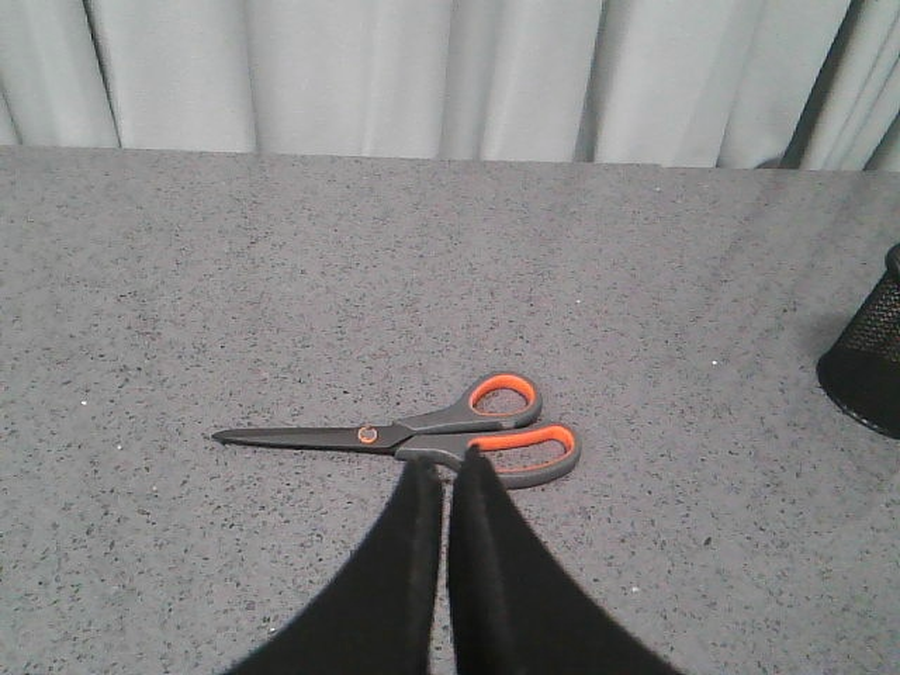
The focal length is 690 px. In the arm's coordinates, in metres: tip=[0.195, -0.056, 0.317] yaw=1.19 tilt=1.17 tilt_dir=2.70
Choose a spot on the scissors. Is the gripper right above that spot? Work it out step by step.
Scissors: pixel (442, 435)
Spot straight below the gripper: below the picture
Error right in the picture ≈ 0.032 m
Error up in the picture ≈ 0.168 m
Picture right, in the arm's axes = (cos(yaw), sin(yaw)) = (cos(1.19), sin(1.19)) = (0.372, 0.928)
Picture up, in the arm's axes = (-sin(yaw), cos(yaw)) = (-0.928, 0.372)
Move = error right * picture right + error up * picture up = 0.032 * (0.372, 0.928) + 0.168 * (-0.928, 0.372) = (-0.144, 0.092) m
Goal = tip + move = (0.195, -0.056) + (-0.144, 0.092) = (0.051, 0.036) m
Length of the move = sqrt((-0.144)^2 + 0.092^2) = 0.171 m
Lined up (within 0.02 m)? 0.171 >= 0.02, so no
